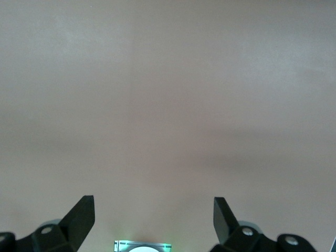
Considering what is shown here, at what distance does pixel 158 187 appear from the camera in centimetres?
64.9

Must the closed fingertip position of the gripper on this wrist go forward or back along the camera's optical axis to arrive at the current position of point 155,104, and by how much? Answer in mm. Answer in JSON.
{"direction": "forward", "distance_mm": 418}

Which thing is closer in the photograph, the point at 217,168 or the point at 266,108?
the point at 266,108

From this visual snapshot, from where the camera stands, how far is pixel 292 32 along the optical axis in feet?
1.779

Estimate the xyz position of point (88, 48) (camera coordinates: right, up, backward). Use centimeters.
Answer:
(-21.4, 20.9, -53.8)

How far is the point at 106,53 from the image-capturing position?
0.543 meters

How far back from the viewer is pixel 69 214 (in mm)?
118

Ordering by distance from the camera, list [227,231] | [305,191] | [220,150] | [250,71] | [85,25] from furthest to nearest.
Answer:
[305,191] > [220,150] > [250,71] > [85,25] > [227,231]

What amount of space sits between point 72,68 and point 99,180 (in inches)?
13.51

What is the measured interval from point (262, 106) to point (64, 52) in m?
0.573

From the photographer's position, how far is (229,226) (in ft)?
0.374

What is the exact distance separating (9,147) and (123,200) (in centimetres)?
37.7

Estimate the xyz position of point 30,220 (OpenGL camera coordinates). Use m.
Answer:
(-0.461, -0.309, -0.666)

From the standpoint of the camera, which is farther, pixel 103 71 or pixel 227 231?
pixel 103 71

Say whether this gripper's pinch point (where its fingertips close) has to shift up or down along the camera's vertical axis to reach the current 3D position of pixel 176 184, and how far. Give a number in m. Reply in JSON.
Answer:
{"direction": "down", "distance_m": 0.125}

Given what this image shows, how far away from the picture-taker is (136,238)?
0.699 metres

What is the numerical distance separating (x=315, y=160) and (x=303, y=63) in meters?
0.308

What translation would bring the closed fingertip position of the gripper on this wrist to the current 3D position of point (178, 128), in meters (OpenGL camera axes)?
(0.039, 0.055, -0.438)

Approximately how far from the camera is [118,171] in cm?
63.2

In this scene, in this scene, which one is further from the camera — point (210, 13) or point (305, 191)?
point (305, 191)

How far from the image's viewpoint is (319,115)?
0.603 m

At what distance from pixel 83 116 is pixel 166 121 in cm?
24.0

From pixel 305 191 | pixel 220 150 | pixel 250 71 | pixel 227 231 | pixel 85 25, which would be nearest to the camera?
pixel 227 231

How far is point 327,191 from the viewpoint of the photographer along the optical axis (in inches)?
26.37

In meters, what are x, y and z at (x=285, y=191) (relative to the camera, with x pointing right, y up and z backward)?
(0.381, -0.213, -0.665)

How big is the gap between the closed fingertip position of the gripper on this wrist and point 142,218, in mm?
577

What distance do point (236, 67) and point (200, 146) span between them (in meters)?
0.247
